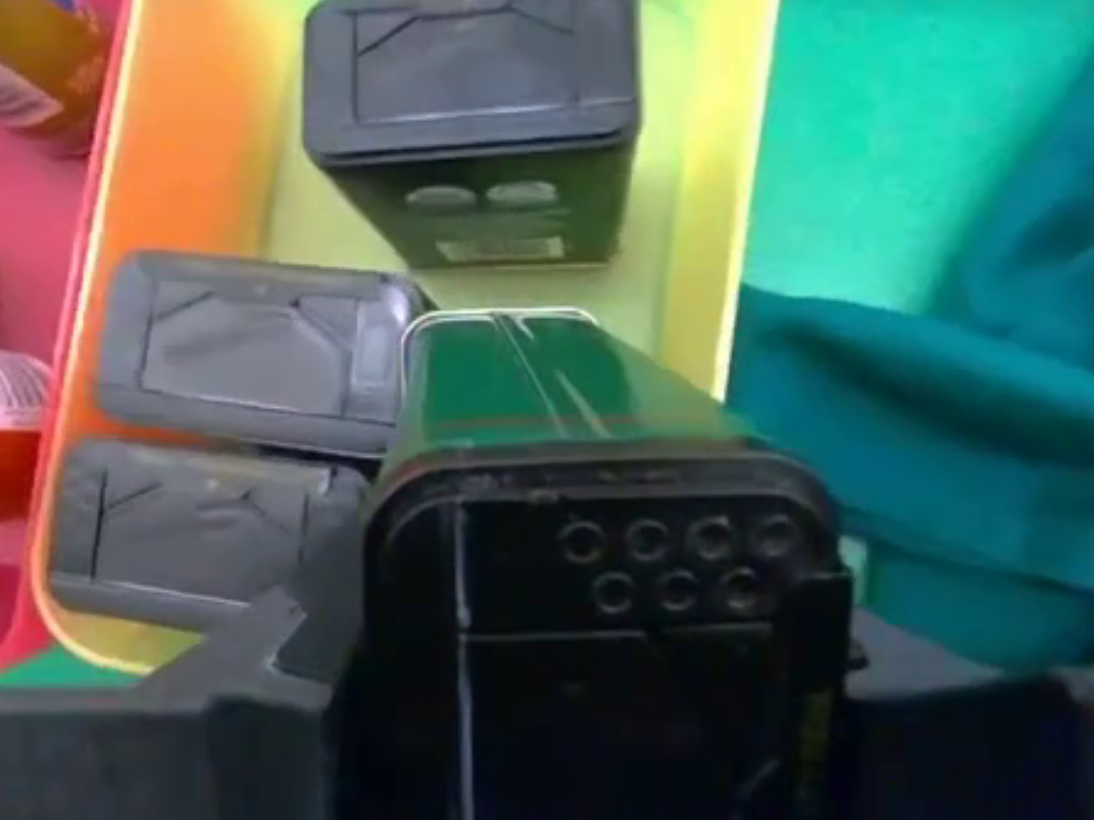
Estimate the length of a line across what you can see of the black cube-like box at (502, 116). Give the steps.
Real size ≈ 5.6 cm
Endpoints: (304, 122), (639, 112)
Apparent size = √((639 - 304)² + (122 - 112)²) = 335 px
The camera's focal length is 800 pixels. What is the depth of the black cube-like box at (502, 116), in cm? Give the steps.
Distance from the camera = focal length × real size / apparent size = 800 × 5.6 / 335 = 13.4 cm
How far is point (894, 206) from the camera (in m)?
0.198
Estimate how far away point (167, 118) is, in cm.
17.5
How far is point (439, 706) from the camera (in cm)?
6.4
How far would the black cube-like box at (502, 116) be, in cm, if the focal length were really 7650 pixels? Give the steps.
Distance from the camera = focal length × real size / apparent size = 7650 × 5.6 / 335 = 127.9 cm
